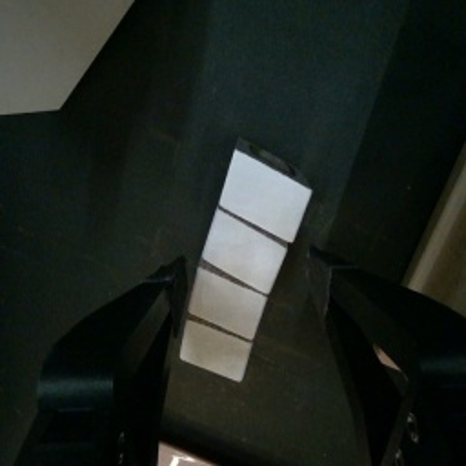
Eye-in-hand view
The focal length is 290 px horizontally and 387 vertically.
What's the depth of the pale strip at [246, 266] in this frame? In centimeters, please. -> about 14.3 cm
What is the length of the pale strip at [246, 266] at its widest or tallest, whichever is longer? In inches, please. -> about 1.4 in
